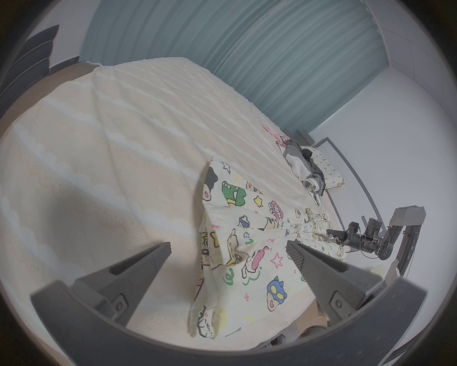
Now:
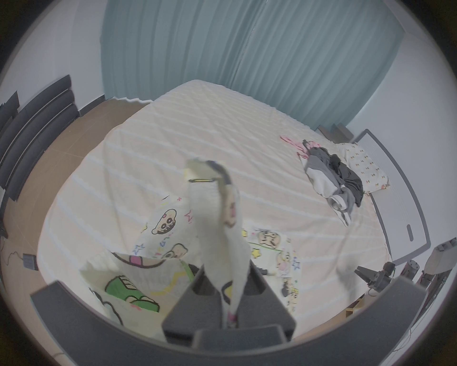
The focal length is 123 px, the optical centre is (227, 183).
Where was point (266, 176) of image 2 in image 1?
[262, 150]
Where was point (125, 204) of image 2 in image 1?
[121, 132]
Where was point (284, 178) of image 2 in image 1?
[273, 156]
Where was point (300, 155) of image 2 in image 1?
[278, 144]
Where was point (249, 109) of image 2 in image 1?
[235, 96]
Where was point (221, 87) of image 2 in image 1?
[208, 71]
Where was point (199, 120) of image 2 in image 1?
[198, 87]
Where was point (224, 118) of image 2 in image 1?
[218, 94]
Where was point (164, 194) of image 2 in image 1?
[177, 134]
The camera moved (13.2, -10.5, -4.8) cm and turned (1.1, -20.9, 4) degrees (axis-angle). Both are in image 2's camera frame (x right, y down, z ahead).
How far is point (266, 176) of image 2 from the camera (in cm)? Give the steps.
Same point in image 1: (262, 150)
Lens distortion: small
Corrected for the turn = (262, 150) rotated by (-1.1, 20.9, -4) degrees = (315, 142)
Disparity in x = 315 - 266 = 49 px
Pixels from centre = 315 - 227 = 88 px
Depth = (focal length × move right - pixels from centre × move ahead) / disparity = (123 × 13.2 - 88 × (-4.8)) / 49 = (1623.6 - (-422.4)) / 49 = 2046 / 49 = 41.8 cm
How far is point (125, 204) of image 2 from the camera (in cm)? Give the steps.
Same point in image 1: (121, 132)
Lens distortion: too large to triangulate
Depth ≈ 22.2 cm
